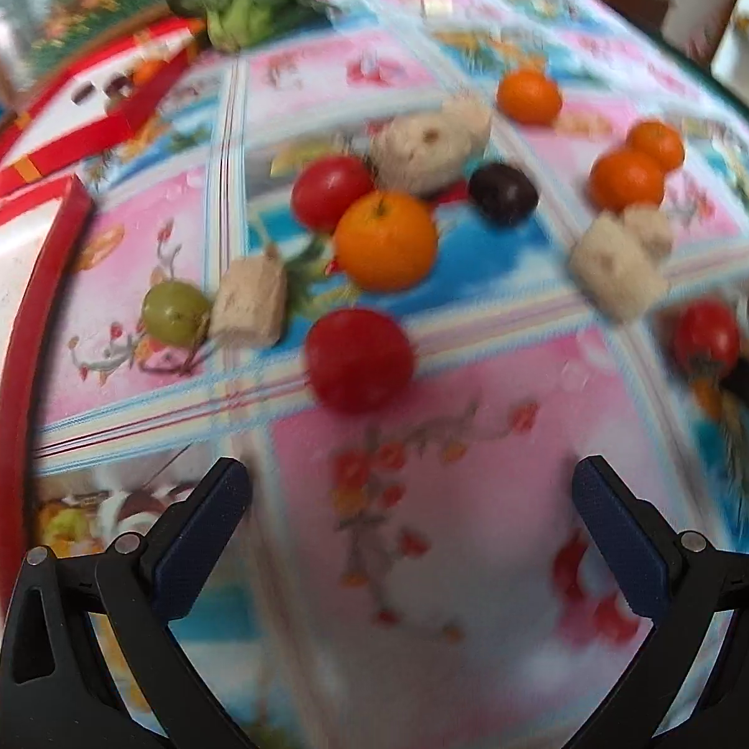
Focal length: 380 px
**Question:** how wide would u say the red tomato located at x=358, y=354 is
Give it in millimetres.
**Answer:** 31 mm

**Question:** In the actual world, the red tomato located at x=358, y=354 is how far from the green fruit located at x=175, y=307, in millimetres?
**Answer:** 70 mm

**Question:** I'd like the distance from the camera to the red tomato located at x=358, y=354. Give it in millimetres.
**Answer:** 101 mm

